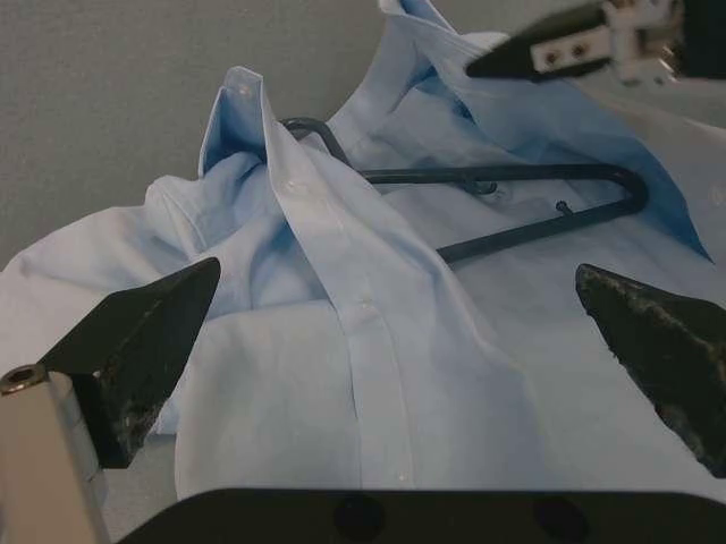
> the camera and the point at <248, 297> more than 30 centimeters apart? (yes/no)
No.
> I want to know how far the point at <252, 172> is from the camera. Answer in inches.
Roughly 9.1 inches from the viewpoint.
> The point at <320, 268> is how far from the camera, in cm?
17.6 centimeters from the camera.
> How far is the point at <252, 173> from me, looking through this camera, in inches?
It's 9.1 inches away.
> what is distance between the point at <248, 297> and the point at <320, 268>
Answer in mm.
It comes to 41 millimeters.
